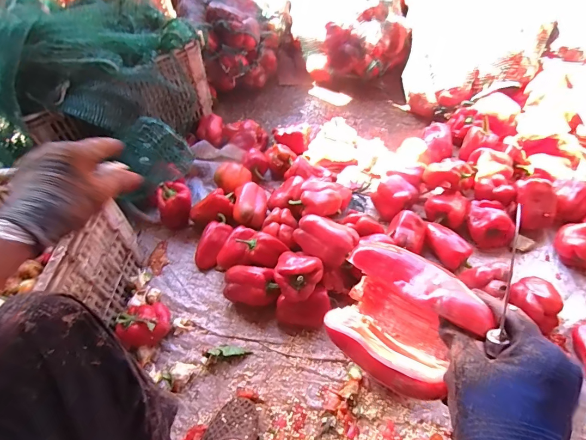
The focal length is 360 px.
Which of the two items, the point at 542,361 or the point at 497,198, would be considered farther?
the point at 497,198

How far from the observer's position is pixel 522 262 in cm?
83.0

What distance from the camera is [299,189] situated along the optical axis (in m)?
0.861

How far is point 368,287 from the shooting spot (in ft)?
1.225

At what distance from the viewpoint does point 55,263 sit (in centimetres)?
58.1

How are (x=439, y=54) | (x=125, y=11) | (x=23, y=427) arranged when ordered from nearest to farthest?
(x=23, y=427)
(x=125, y=11)
(x=439, y=54)

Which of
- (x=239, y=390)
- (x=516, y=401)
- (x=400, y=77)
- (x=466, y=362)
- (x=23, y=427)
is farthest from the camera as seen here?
(x=400, y=77)

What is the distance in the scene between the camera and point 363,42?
1.162m

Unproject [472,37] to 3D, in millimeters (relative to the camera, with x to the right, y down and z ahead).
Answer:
(561, -568, 1127)

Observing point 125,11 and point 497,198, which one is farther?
point 125,11

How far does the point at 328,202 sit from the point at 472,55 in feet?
2.178

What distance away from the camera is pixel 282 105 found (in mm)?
1259

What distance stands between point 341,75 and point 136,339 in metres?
1.032

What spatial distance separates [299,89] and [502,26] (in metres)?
0.671

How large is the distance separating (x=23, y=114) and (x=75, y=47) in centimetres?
19.1

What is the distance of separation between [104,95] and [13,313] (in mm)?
707

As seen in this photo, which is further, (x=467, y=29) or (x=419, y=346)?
(x=467, y=29)

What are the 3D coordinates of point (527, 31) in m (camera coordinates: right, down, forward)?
(0.699, -0.563, 1.079)

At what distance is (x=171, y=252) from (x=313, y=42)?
2.853ft

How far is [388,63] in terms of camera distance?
3.953 ft

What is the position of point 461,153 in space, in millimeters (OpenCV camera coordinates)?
(463, -182, 997)

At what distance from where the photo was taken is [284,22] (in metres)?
1.261

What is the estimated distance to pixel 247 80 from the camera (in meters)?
1.243
